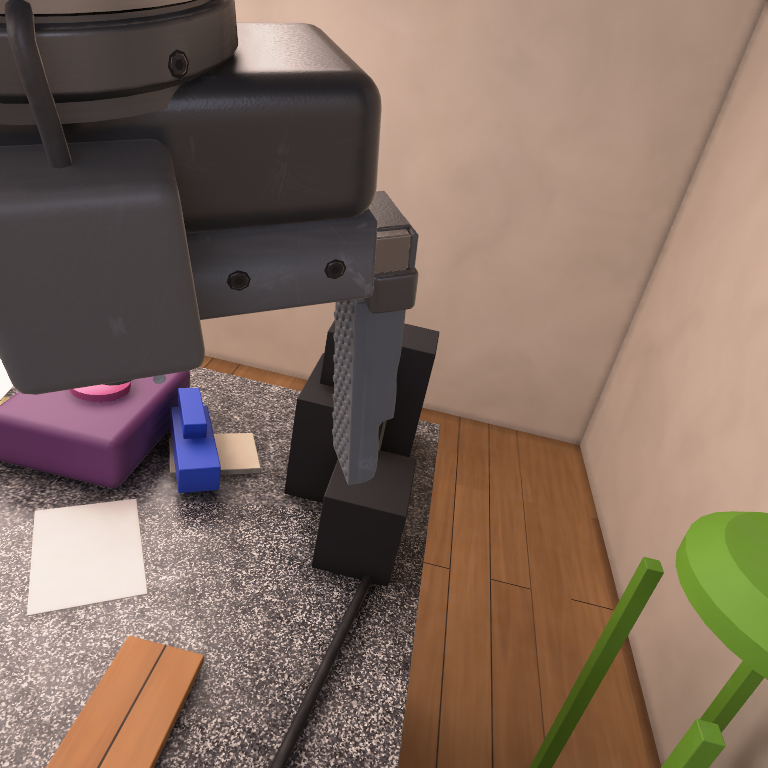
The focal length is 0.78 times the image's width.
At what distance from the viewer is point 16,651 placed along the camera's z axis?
65.8cm

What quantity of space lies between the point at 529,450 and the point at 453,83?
1479 millimetres

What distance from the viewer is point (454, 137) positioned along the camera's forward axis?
2.209 meters

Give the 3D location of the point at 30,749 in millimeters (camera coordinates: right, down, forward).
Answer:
(-338, 350, 578)

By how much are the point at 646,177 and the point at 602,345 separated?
66.6 cm

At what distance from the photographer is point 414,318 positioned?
2557 millimetres

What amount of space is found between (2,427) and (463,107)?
186.4cm

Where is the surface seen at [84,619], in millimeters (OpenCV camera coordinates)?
(-350, 275, 706)

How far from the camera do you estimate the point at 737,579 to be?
796mm

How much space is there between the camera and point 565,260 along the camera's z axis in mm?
2354

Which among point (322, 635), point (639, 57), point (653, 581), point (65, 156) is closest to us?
point (65, 156)

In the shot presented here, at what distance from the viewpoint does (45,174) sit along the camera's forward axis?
8.8 cm

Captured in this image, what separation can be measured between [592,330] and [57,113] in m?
2.552

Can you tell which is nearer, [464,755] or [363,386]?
[363,386]

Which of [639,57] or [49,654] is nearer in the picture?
[49,654]

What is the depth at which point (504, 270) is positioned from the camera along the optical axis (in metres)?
2.407

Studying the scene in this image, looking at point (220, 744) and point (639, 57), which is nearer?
point (220, 744)

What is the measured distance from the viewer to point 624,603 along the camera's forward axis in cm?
108.3

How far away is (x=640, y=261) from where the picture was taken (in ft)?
7.595

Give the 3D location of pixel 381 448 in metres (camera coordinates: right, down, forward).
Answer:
(-0.005, 0.117, 1.098)

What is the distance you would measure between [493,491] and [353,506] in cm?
161.5

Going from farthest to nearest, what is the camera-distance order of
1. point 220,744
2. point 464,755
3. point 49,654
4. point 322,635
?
point 464,755 → point 322,635 → point 49,654 → point 220,744

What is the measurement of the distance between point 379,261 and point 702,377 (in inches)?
71.92
